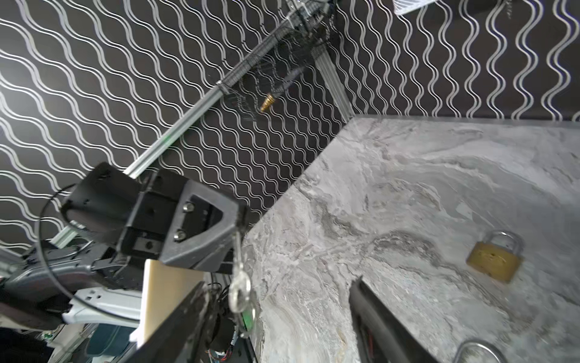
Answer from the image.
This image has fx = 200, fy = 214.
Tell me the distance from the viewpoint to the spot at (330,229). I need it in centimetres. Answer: Close to 53.0 cm.
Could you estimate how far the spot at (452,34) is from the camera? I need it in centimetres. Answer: The depth is 44.3 cm.
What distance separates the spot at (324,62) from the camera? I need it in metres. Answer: 0.751 m or so.
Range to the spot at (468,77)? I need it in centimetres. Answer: 47.3 cm.
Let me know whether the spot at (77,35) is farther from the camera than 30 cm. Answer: yes
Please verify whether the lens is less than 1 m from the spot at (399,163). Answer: yes
